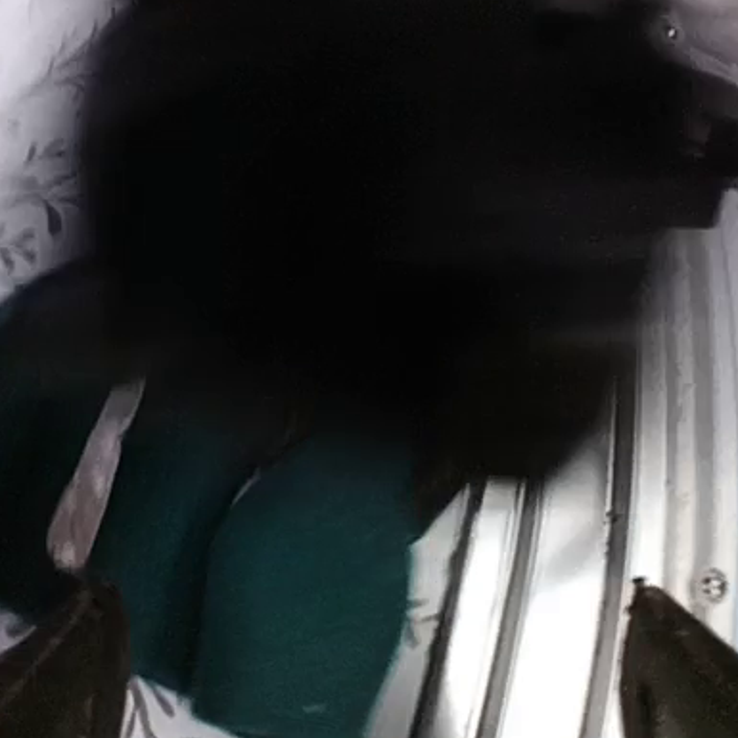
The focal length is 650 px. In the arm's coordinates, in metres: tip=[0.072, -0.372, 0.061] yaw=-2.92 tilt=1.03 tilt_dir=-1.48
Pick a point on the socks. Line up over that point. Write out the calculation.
Socks: pixel (282, 597)
Going straight down, the gripper lands at: (360, 631)
Gap right in the image ~ -0.013 m
Gap up in the image ~ 0.005 m
Image right, in the arm's axes = (cos(yaw), sin(yaw)) = (cos(-2.92), sin(-2.92)) = (-0.976, -0.220)
Image up, in the arm's axes = (-sin(yaw), cos(yaw)) = (0.220, -0.976)
Move = gap right * image right + gap up * image up = -0.013 * (-0.976, -0.220) + 0.005 * (0.220, -0.976) = (0.014, -0.002) m
New position = tip + move = (0.072, -0.372) + (0.014, -0.002) = (0.086, -0.374) m
Distance to move = sqrt(0.014**2 + (-0.002)**2) = 0.014 m
Lined up before the move (within 0.02 m)? 0.014 < 0.02, so yes
